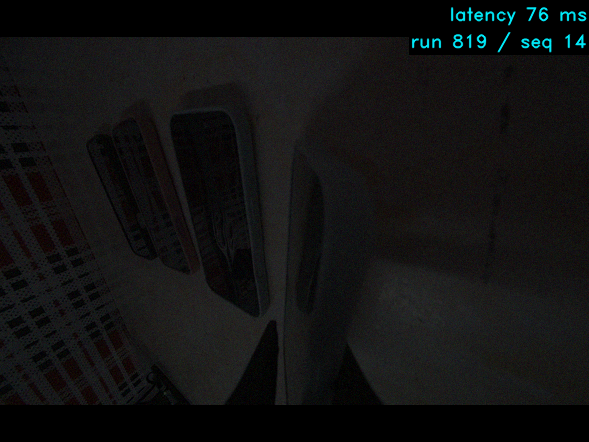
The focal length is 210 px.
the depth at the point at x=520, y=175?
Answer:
about 6.8 centimeters
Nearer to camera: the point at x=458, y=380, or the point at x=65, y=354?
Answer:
the point at x=458, y=380
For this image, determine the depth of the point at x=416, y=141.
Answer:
about 8.0 centimeters
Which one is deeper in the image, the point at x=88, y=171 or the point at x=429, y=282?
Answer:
the point at x=88, y=171
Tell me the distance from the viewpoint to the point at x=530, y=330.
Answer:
about 8.0 centimeters
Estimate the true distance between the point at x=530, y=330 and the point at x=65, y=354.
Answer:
about 95.0 centimeters
